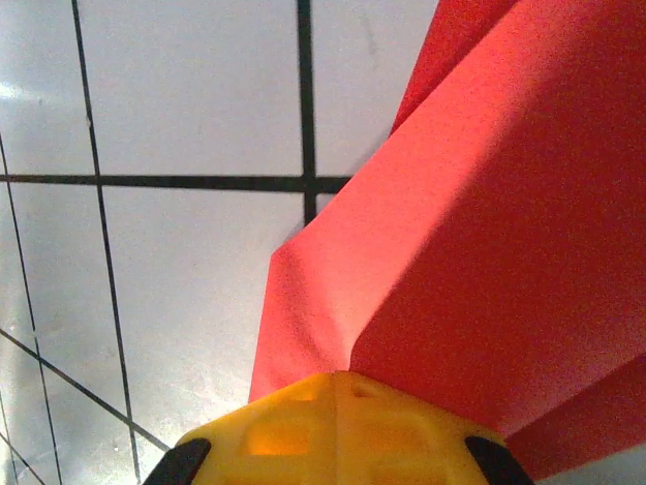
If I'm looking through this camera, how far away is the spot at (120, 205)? 142 mm
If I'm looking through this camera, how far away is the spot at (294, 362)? 98 mm
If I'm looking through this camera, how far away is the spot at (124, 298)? 153 mm
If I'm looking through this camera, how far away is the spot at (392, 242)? 76 mm
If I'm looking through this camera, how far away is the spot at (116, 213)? 145 mm
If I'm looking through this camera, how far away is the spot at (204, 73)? 104 mm
